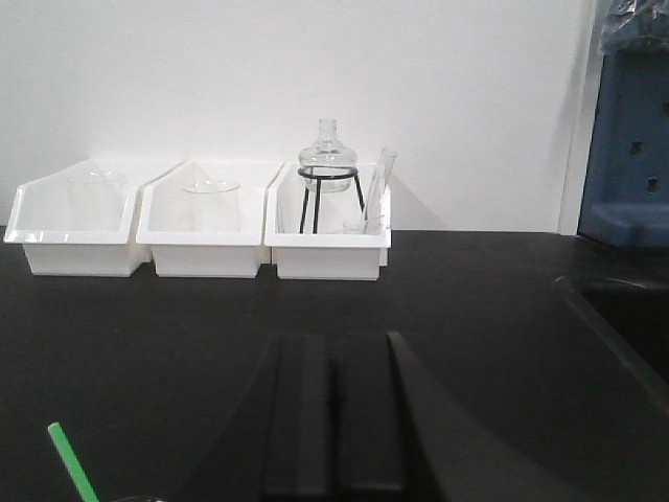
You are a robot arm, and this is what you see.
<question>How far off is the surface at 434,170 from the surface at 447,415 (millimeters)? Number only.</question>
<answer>774</answer>
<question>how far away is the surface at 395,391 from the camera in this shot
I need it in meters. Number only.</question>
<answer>0.091</answer>
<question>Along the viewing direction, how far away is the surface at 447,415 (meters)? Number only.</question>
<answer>0.082</answer>
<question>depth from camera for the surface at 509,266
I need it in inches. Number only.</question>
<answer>27.9</answer>
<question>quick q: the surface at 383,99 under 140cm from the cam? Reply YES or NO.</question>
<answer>YES</answer>
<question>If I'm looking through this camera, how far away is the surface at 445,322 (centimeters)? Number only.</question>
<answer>55.8</answer>
